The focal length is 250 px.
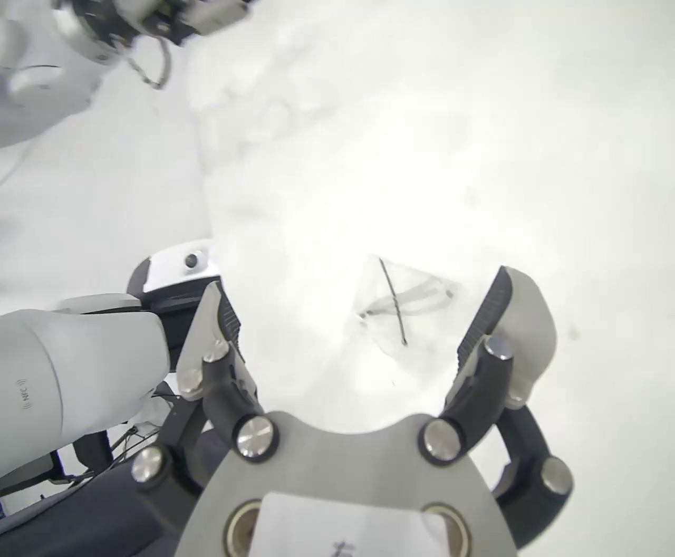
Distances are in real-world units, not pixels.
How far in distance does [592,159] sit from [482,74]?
130 mm

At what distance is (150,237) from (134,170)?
430mm

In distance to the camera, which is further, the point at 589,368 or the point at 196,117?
the point at 196,117

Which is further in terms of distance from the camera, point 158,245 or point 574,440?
point 158,245

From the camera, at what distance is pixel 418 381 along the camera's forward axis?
10.71 inches

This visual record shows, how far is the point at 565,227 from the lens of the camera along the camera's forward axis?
0.22 m

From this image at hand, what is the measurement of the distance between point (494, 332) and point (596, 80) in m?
0.28

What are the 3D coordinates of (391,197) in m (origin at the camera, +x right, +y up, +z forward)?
(0.052, 0.077, 0.277)

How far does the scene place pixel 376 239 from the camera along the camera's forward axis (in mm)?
285

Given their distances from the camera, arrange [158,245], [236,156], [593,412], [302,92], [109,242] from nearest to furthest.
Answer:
[593,412], [302,92], [236,156], [158,245], [109,242]

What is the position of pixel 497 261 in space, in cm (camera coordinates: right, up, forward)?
(14.6, 0.5, 24.1)

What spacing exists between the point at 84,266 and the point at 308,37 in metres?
2.20

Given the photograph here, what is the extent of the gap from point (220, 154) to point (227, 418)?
0.39m

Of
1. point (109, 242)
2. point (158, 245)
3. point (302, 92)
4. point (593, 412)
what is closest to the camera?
point (593, 412)

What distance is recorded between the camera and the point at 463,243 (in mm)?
252

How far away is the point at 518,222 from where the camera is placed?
0.768 ft

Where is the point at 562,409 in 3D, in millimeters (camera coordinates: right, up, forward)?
(202, -132, 223)

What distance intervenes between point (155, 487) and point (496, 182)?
0.983ft

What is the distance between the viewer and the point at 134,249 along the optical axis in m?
1.41

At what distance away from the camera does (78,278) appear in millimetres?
1637

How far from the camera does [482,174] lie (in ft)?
0.80

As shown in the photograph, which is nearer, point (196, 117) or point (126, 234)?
point (196, 117)

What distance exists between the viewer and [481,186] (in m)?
0.24
